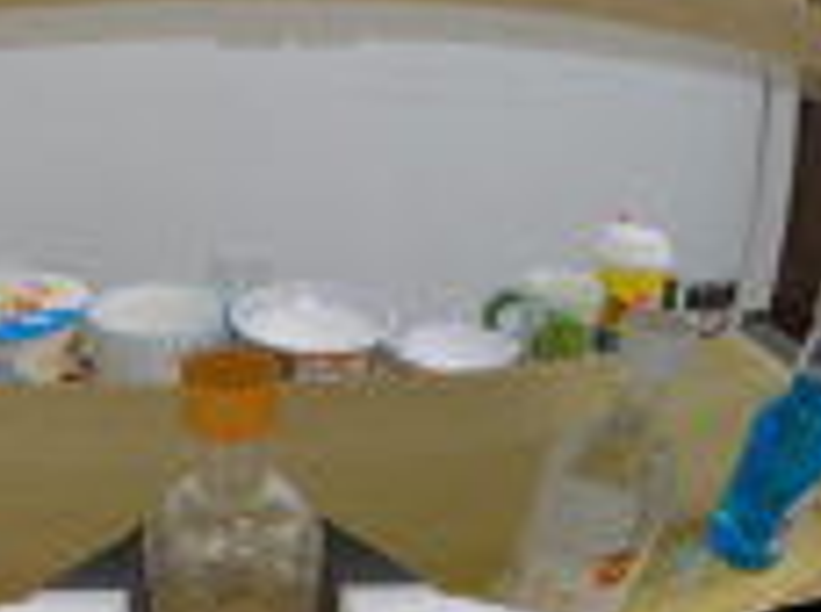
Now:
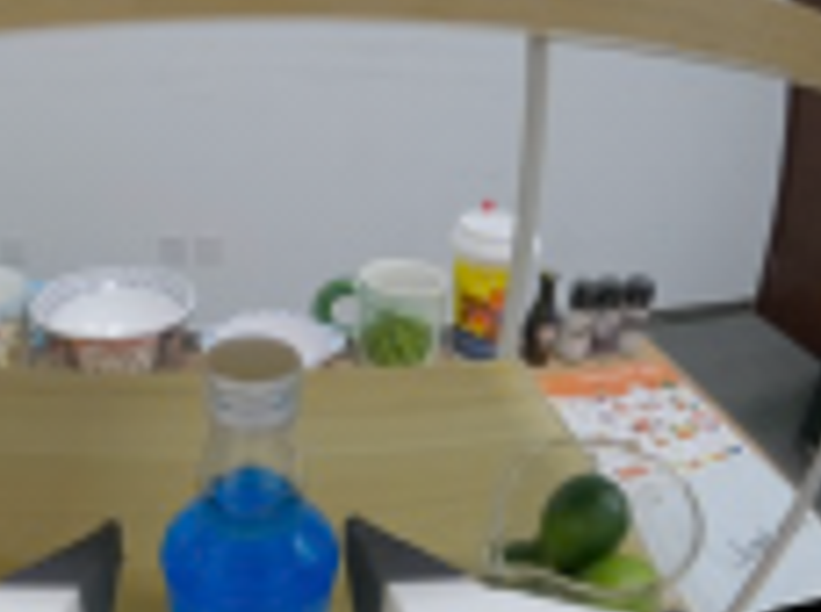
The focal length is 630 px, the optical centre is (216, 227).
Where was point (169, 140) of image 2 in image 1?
[220, 160]
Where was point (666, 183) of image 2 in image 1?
[688, 199]
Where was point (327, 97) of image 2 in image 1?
[376, 118]
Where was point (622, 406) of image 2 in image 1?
hidden
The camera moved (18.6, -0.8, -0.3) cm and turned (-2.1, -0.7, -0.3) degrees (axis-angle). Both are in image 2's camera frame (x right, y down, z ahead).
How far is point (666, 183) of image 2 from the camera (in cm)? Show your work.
Match in image 1: (688, 199)
Lens distortion: too large to triangulate
Estimated depth ≈ 195.3 cm
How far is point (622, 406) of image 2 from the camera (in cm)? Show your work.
Match in image 1: hidden, so can't triangulate
Estimated depth ≈ 48.7 cm
